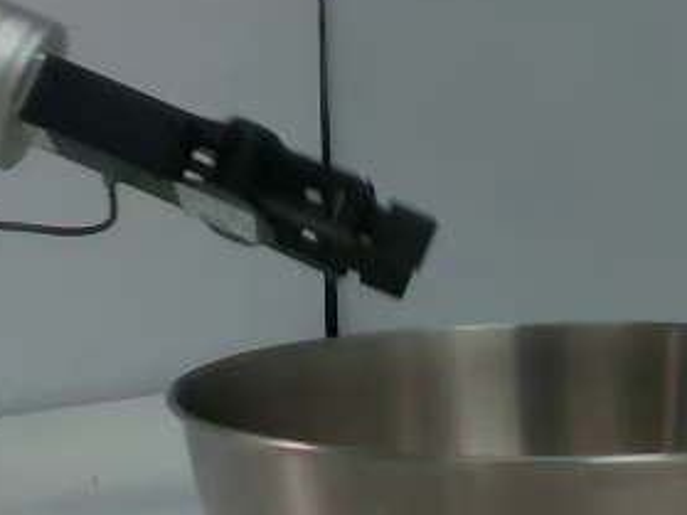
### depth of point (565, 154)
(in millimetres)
841 mm

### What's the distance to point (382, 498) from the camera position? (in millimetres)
344 mm

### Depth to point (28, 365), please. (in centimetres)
91.0 cm

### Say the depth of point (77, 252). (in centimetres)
92.6 cm

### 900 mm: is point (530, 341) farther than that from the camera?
nope

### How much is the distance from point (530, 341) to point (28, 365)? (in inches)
18.3 in

